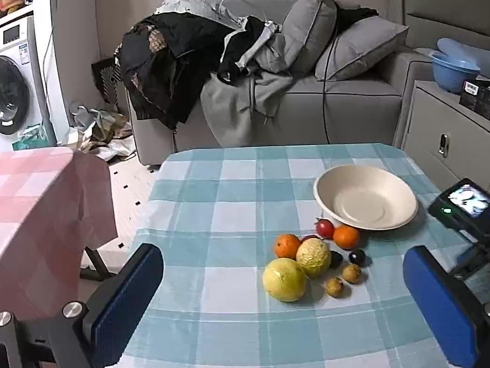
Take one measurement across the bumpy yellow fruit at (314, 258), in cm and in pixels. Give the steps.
Physical size: about 5.1 cm
Edge pixels: (304, 240), (323, 273)
Apparent size = sqrt((323 - 304)^2 + (273 - 240)^2) = 38 px
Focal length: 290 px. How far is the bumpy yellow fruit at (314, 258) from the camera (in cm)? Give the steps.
Depth = focal length * physical size / apparent size = 290 * 5.1 / 38 = 38.9 cm
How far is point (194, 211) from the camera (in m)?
0.496
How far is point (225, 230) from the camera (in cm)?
45.9
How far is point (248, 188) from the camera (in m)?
0.559
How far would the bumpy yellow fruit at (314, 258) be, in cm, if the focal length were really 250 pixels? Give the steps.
Depth = focal length * physical size / apparent size = 250 * 5.1 / 38 = 33.6 cm
